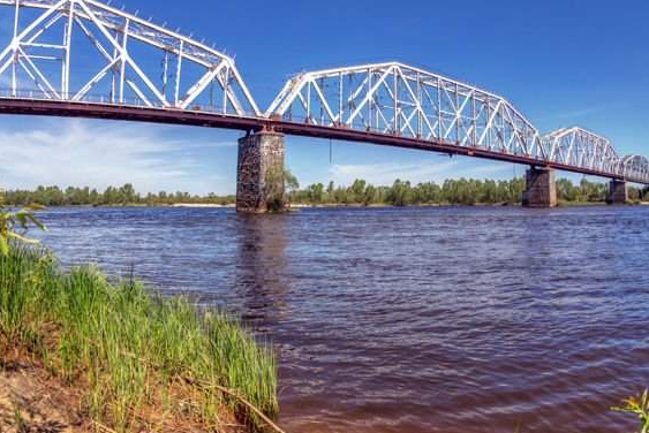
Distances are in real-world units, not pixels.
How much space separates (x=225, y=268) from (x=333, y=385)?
9.96 meters

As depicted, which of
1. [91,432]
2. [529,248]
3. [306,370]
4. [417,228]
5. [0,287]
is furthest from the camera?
[417,228]

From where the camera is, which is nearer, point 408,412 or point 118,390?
point 118,390

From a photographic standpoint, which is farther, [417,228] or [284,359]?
[417,228]

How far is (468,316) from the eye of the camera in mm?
8971

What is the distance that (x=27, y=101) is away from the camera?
4731 centimetres

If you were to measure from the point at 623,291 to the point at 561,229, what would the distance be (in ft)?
74.9

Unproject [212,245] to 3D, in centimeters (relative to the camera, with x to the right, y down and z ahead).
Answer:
(-489, 130, 2250)

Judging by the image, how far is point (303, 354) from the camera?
23.2 ft

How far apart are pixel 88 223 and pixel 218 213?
965 inches

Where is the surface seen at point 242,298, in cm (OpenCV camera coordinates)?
(-170, 176, 1074)

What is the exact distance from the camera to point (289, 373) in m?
6.34

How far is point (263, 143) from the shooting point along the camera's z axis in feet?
182

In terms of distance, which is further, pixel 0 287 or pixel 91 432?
pixel 0 287

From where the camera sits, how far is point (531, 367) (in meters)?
6.21

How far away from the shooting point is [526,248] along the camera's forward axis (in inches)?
803

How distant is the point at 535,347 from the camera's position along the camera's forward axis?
276 inches

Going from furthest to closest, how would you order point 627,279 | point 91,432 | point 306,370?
point 627,279 → point 306,370 → point 91,432

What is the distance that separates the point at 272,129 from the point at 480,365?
175 feet

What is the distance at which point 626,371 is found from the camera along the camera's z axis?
5950 mm

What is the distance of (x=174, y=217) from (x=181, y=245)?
40862 millimetres

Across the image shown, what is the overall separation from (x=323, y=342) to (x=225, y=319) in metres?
2.01

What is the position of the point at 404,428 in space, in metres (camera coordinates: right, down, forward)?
(0.81, 2.12, 4.83)
